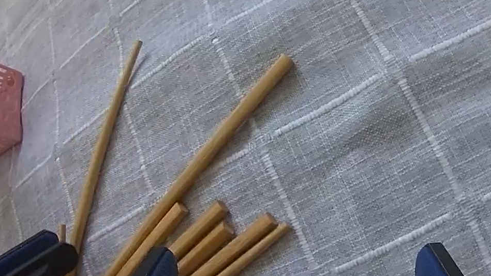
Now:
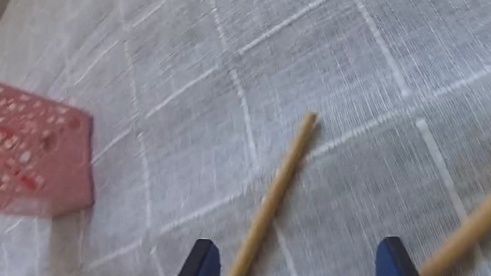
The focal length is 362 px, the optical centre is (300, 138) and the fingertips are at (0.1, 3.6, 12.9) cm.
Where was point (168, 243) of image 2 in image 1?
[66, 152]
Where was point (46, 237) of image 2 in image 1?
out of view
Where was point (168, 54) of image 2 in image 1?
[76, 23]
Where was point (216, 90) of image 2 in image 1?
[104, 43]
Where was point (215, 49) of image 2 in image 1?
[106, 15]
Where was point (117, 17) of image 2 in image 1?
[45, 1]
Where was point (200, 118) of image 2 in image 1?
[93, 63]
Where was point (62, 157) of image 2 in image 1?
[0, 106]
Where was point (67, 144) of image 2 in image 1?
[4, 97]
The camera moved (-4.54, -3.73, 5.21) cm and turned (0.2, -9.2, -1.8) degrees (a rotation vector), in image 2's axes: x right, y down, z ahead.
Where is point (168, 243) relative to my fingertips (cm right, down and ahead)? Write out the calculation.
Match in image 1: (66, 152)
Lens distortion: noticeable, but triangulation still works here
Corrected for the turn = (66, 152) rotated by (-0.2, 9.2, 1.8) degrees = (141, 146)
Disparity in y = 146 − 243 = -97 px
Pixels from centre = 146 − 138 = 8 px
Depth = (focal length × move down − pixels from centre × move ahead) ÷ disparity = (362 × (-3.73) − 8 × 5.21) ÷ (-97) = (-1350.26 − 41.68) ÷ (-97) = -1391.94 ÷ (-97) = 14.3 cm
Right of the camera ≈ -5.7 cm
Down from the camera ≈ 4.5 cm
From the fingertips = (right, down, depth) − fingertips = (-5.7, 4.5, 14.3) − (0.1, 3.6, 12.9) = (-5.8, 0.9, 1.4) cm
Between the fingers? no
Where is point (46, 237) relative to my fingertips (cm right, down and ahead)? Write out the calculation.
Match in image 1: out of view, so can't triangulate
Estimated depth ≈ 18.4 cm
Right of the camera ≈ -16.3 cm
Down from the camera ≈ 6.4 cm
From the fingertips = (right, down, depth) − fingertips = (-16.3, 6.4, 18.4) − (0.1, 3.6, 12.9) = (-16.4, 2.8, 5.5) cm
Between the fingers? no
